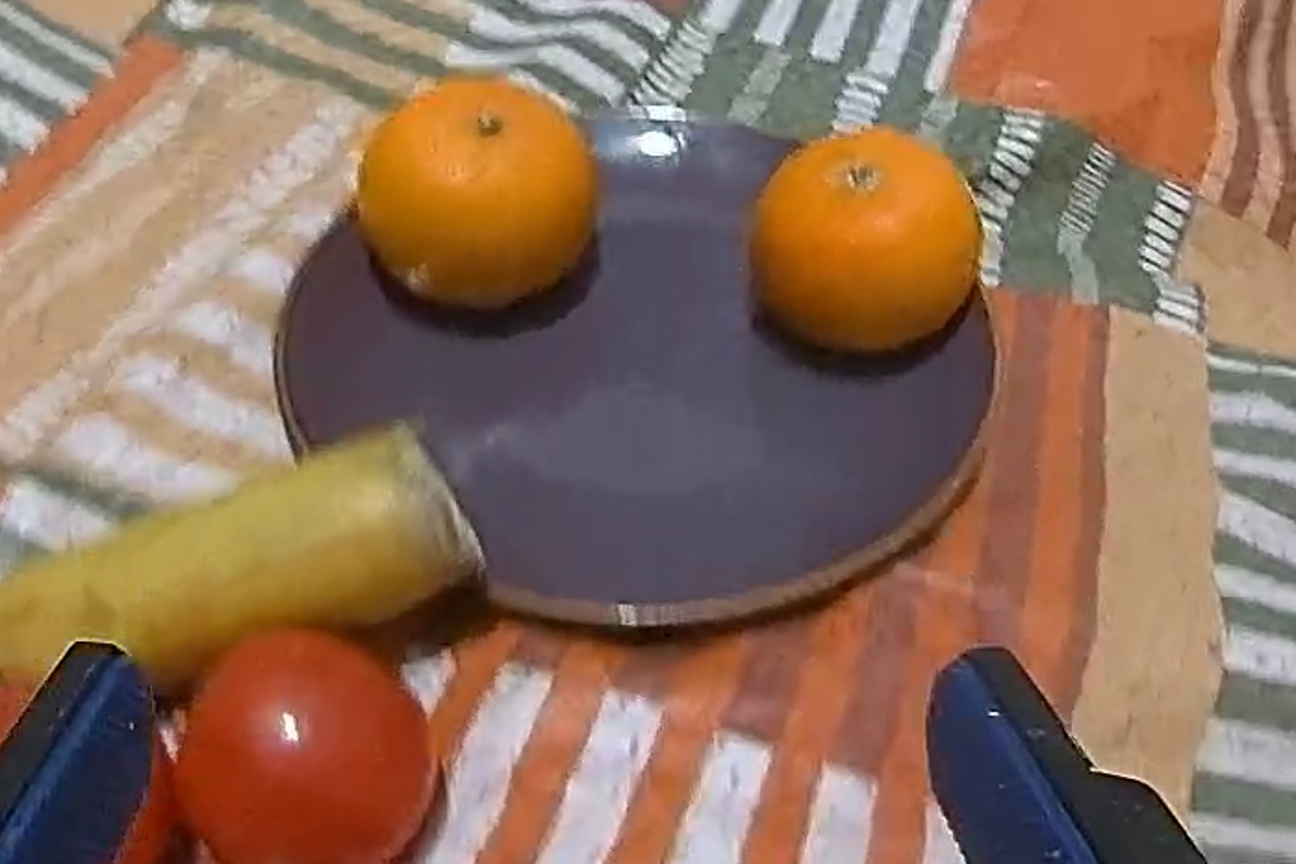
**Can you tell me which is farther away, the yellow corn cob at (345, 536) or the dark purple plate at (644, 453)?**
the dark purple plate

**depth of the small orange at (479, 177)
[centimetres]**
30.0 centimetres

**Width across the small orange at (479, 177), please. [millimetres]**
65 millimetres

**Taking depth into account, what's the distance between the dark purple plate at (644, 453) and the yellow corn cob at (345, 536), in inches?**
3.8 inches

